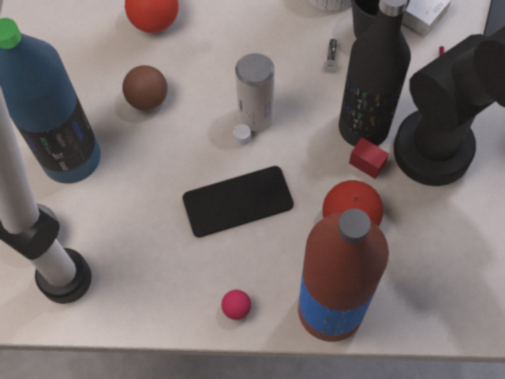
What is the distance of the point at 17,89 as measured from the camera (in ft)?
2.876

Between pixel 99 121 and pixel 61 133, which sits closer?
pixel 61 133

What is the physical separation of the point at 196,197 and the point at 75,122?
0.202 m

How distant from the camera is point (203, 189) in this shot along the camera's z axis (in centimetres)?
108.1

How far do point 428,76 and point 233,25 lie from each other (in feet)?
1.342

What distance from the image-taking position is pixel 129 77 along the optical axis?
1097 millimetres

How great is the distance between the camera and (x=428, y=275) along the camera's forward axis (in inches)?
40.56

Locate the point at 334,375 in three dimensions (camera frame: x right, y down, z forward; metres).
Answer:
(0.186, 0.419, 1.714)

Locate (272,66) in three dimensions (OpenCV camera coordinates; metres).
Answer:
(0.027, -0.164, 1.016)

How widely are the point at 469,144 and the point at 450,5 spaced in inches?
10.70

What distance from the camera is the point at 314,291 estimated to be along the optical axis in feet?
2.749

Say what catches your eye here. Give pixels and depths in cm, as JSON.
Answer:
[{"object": "bottle", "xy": [46, 106], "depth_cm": 91.1}]

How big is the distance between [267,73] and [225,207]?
198 millimetres

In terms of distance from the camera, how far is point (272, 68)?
3.329ft

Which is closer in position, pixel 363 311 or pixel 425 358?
pixel 363 311

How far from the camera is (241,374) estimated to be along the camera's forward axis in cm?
171.9

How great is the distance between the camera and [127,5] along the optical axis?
3.784 feet

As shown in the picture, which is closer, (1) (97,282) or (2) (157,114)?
(1) (97,282)
